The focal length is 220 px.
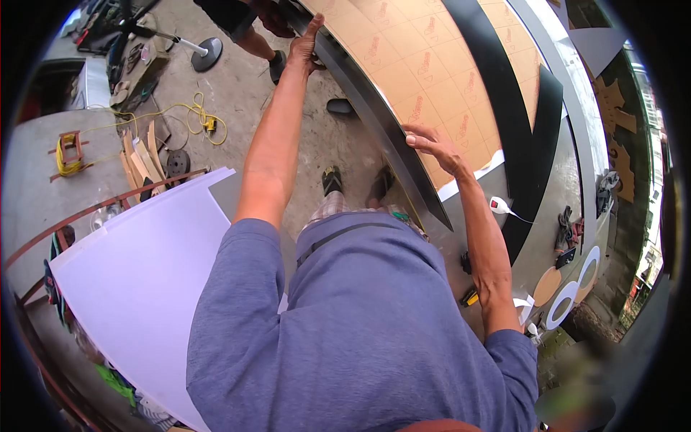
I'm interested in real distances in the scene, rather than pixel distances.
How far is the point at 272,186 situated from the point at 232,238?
88mm

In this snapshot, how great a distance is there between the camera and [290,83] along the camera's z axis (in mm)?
322

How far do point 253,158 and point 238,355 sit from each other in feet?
0.800

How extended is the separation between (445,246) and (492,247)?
28.8 centimetres

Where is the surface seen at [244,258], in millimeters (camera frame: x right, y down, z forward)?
(-93, 34, 200)

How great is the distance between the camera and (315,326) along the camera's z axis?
0.193 meters

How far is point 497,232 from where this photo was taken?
32.5 cm

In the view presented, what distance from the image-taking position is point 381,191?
1.268m

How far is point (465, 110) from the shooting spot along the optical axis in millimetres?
468

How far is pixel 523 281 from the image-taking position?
0.646 metres

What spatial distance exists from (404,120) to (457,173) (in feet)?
0.687

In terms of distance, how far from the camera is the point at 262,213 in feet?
0.793

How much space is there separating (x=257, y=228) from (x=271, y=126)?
0.544ft

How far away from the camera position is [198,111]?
3.615ft

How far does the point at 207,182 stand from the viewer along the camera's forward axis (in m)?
0.998

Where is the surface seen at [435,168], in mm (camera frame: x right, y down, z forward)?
(250, -143, 532)

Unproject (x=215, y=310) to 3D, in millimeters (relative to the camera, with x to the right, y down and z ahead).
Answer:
(-107, 76, 158)
